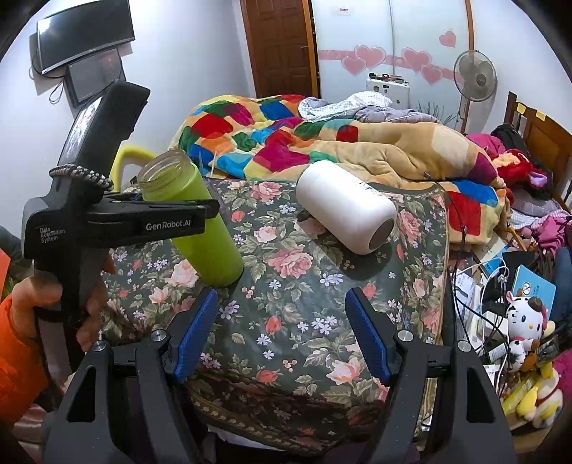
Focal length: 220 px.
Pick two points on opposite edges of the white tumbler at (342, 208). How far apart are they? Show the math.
Actual size ~ 7.8 cm
Opposite edges: (326, 228), (364, 182)
Size in the image = sqrt((364 - 326)**2 + (228 - 182)**2) = 60 px
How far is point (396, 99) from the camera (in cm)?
128.6
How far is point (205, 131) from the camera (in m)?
0.76
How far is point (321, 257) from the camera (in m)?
0.30
